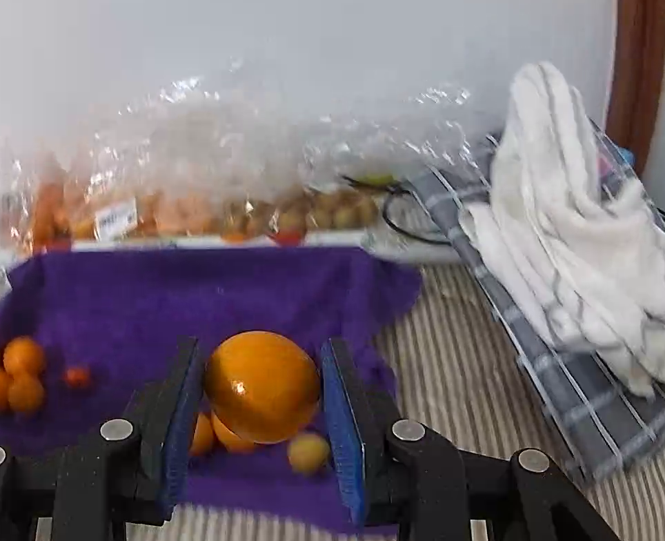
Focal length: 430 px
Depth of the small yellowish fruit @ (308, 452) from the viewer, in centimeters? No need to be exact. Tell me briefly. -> The range from the camera to the small yellowish fruit @ (308, 452) is 24 centimeters.
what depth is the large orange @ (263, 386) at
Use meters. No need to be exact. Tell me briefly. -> The camera sees the large orange @ (263, 386) at a depth of 0.11 meters.
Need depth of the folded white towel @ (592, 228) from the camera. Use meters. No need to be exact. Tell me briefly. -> From the viewpoint of this photo, the folded white towel @ (592, 228) is 0.25 meters away.
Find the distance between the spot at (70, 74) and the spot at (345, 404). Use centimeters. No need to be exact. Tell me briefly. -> Taking depth into account, the spot at (70, 74) and the spot at (345, 404) are 51 centimeters apart.
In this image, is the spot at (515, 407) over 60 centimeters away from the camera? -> no
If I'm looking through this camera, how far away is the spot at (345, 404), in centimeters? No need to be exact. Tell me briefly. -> Relative to the camera, the spot at (345, 404) sits at a depth of 9 centimeters.
